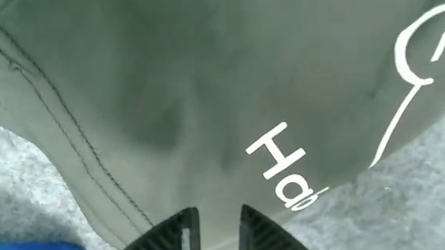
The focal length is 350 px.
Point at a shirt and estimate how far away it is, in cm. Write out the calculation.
Pixel: (204, 91)
Edges: (5, 127), (427, 127)
Apparent size = 427 − 5 = 422 px
Real size ≈ 19.1 cm
Depth = focal length × real size / apparent size = 350 × 19.1 / 422 = 15.8 cm
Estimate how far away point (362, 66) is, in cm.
14.6
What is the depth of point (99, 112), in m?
0.148
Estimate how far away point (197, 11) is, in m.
0.135
